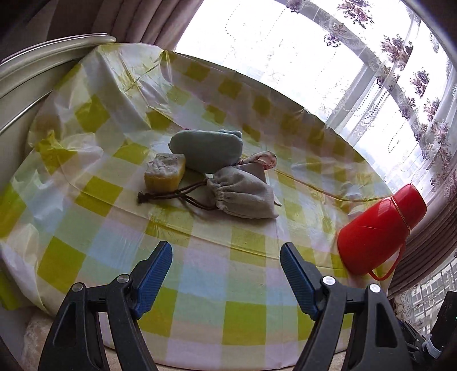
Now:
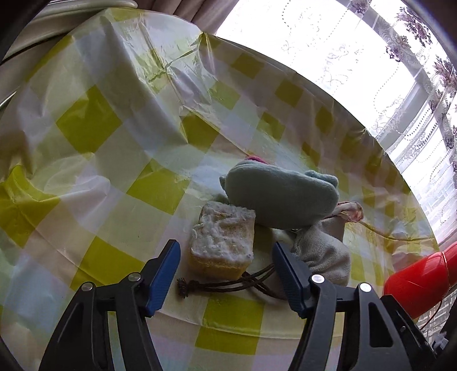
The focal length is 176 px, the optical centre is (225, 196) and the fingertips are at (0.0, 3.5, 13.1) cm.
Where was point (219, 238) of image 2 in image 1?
[161, 166]
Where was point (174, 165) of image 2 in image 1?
[141, 141]
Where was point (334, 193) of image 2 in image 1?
[237, 139]
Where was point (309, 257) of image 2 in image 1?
[221, 179]
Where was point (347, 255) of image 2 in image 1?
[260, 185]
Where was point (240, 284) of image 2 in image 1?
[174, 195]
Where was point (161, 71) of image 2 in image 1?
[133, 84]
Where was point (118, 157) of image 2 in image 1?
[108, 136]
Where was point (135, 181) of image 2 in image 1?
[118, 150]
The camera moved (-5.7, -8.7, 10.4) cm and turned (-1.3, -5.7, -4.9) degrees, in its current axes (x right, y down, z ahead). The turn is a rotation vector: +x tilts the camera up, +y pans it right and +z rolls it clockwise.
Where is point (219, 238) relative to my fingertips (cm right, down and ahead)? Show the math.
Match in image 1: (161, 166)
Lens distortion: small
With the camera's turn undone = (161, 166) rotated by (1.3, 5.7, 4.9) degrees = (183, 158)
Disparity in y = 158 - 238 = -80 px
Pixels from centre = 158 - 196 = -38 px
Depth = (focal length * move down - pixels from centre * move ahead) / disparity = (176 * (-8.7) - (-38) * 10.4) / (-80) = (-1531.2 - (-395.2)) / (-80) = -1136 / (-80) = 14.2 cm
Right of the camera = (x - centre x) * depth / focal length = (219 - 225) * 14.2 / 176 = -0.5 cm
Down from the camera = (y - centre y) * depth / focal length = (238 - 196) * 14.2 / 176 = 3.4 cm
Offset = (right, down, depth) - fingertips = (-0.5, 3.4, 14.2) - (0.0, 3.5, 13.1) = (-0.5, -0.1, 1.1) cm
If I closed now, would that point be between the fingertips? maybe
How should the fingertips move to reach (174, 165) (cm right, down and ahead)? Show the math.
Match in image 1: (141, 141)
Lens distortion: too large to triangulate
Depth by eye ≈ 20.7 cm
Right of the camera ≈ -6.2 cm
Down from the camera ≈ -3.8 cm
Offset = (right, down, depth) - fingertips = (-6.2, -3.8, 20.7) - (0.0, 3.5, 13.1) = (-6.2, -7.3, 7.6) cm
If I closed now, would that point be between the fingertips? no
